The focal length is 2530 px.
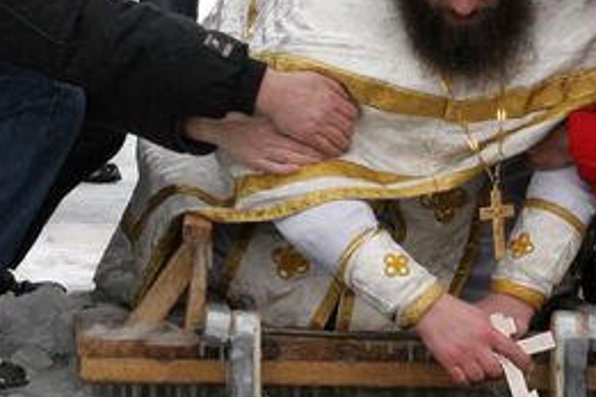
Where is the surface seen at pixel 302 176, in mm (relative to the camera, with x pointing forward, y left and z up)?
(5387, -10, 46)

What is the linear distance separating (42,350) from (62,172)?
45cm

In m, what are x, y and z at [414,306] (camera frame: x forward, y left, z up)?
(5.23, -0.24, -0.22)

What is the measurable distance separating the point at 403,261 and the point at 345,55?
0.49 m

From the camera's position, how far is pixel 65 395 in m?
5.57

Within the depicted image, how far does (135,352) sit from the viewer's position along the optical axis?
5.43 meters

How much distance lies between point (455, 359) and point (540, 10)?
816 mm

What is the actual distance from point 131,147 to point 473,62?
5824 millimetres

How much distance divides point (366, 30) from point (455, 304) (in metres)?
0.64

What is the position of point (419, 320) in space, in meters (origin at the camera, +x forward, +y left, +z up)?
(5.22, -0.25, -0.25)

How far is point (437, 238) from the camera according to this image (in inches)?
223

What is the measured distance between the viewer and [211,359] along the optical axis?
5.45m

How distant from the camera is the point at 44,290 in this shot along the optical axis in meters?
6.40

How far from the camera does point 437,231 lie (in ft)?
18.6

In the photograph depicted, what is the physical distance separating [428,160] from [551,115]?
11.2 inches

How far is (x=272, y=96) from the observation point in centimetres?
533

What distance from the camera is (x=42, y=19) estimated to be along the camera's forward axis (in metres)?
5.24

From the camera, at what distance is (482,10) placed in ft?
17.5
